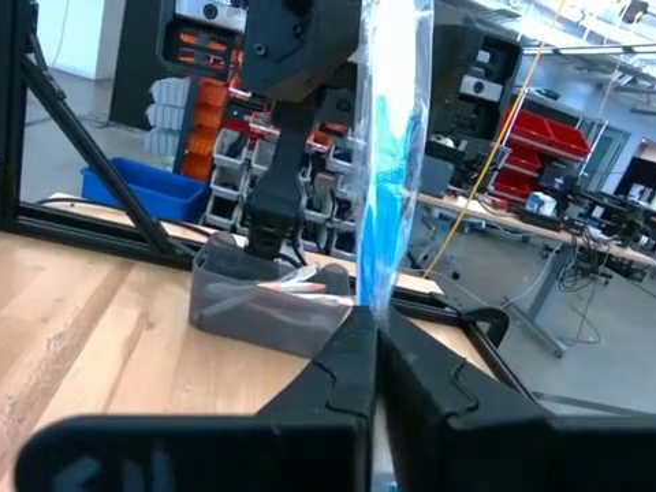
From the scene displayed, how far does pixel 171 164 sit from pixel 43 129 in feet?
5.949

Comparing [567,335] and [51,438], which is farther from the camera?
[567,335]

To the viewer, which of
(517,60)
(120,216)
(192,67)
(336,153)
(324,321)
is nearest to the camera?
(192,67)

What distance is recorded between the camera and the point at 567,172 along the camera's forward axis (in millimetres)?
4831

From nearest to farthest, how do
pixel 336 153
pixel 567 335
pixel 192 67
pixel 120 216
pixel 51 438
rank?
pixel 51 438 → pixel 192 67 → pixel 120 216 → pixel 336 153 → pixel 567 335

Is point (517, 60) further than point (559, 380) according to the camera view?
No

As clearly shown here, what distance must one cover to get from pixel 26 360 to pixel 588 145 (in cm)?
572.2

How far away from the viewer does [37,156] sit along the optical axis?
306.6 centimetres

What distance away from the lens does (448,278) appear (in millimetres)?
3489

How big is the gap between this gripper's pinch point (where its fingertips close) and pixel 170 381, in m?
0.388

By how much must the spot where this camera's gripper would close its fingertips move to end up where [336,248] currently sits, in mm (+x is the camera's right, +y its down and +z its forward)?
(39, -7, 2379)

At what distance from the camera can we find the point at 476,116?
0.826 ft

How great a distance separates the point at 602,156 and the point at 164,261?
5900 mm

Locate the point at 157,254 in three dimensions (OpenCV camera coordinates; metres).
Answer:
(-0.248, 0.013, 0.639)

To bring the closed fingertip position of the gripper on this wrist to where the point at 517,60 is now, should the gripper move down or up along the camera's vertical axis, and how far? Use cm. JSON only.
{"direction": "up", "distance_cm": 11.9}

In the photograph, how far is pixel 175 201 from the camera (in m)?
2.180

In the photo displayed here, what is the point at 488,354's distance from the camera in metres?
0.676

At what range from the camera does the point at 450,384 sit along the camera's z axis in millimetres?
65

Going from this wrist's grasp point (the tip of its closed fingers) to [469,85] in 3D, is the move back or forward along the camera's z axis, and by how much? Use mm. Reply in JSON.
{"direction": "forward", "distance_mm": 129}

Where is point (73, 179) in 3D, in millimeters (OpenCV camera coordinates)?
(-1674, -435, 2867)

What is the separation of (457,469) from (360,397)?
1.5 cm

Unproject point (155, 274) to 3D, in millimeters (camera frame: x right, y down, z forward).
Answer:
(-245, 40, 621)

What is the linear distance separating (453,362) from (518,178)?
16.865 feet

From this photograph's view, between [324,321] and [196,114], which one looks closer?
[324,321]

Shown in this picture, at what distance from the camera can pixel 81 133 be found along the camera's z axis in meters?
0.564

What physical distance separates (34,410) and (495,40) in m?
0.432

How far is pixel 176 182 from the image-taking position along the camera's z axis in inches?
94.55
